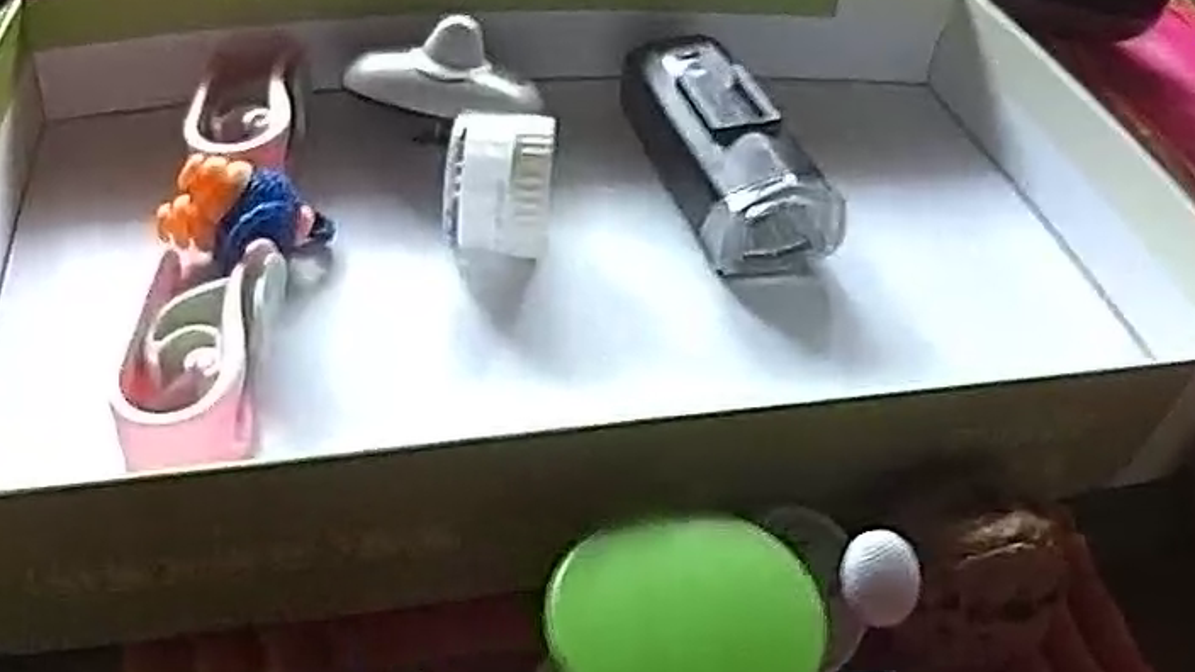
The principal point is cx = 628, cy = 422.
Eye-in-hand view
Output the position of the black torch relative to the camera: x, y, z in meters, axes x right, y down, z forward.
(0.021, -0.055, 0.202)

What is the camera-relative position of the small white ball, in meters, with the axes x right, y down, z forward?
(0.031, 0.016, 0.128)

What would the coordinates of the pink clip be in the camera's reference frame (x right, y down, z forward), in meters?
(-0.065, -0.010, 0.147)

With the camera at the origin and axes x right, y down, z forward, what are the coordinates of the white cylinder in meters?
(-0.023, -0.046, 0.182)

